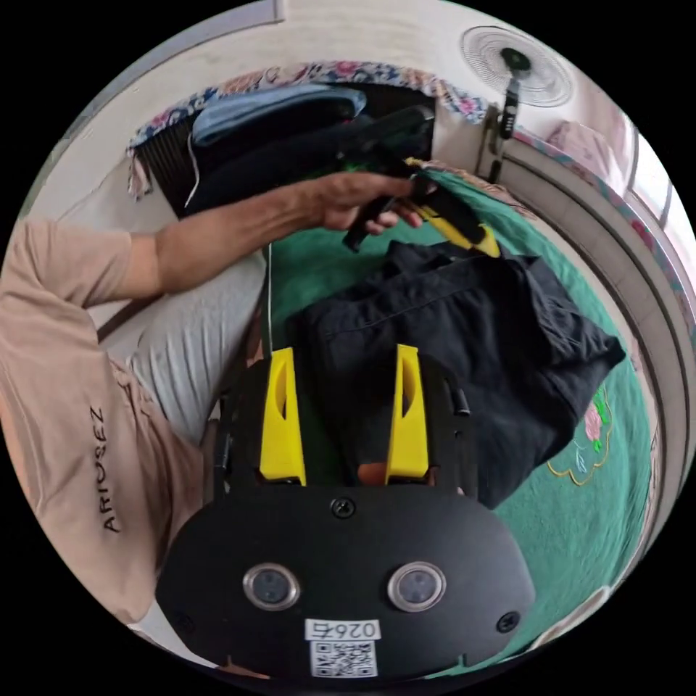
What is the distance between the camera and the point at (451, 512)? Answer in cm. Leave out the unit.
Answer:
4.1
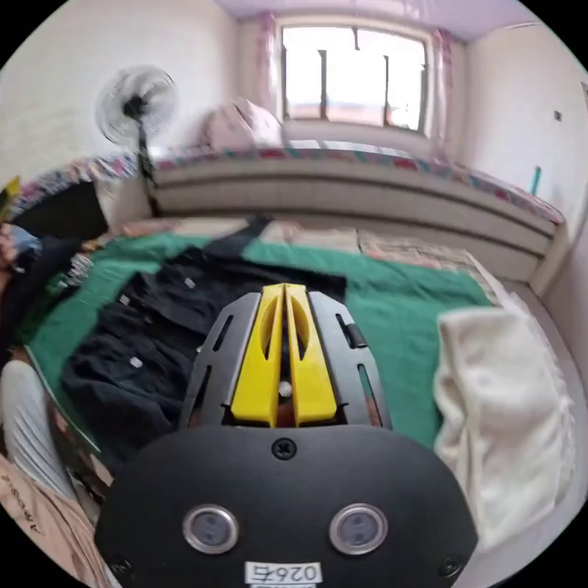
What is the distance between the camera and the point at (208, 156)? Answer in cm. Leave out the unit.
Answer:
120.4
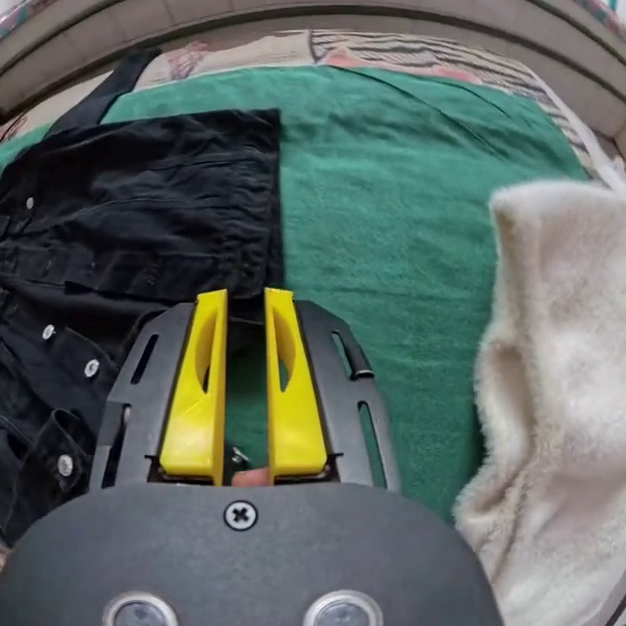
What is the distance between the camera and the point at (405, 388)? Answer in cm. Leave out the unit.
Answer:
24.8
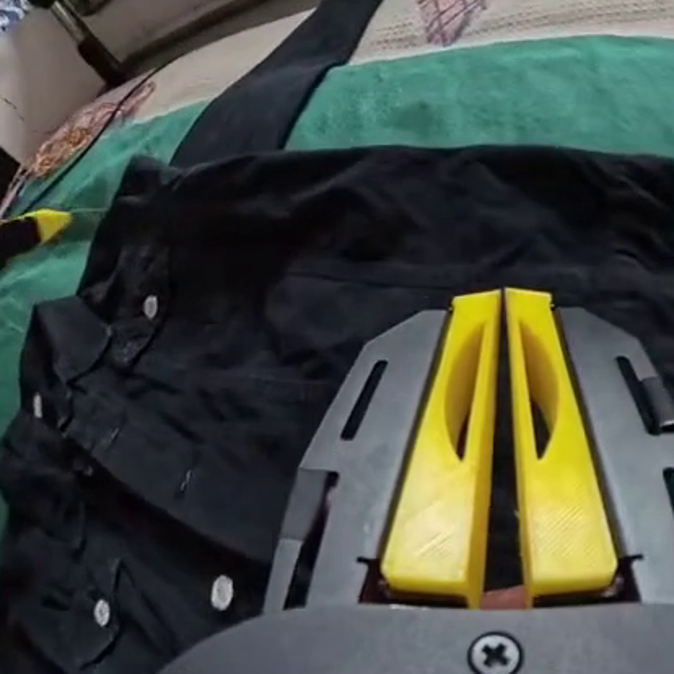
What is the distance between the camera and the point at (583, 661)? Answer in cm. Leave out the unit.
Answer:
4.0
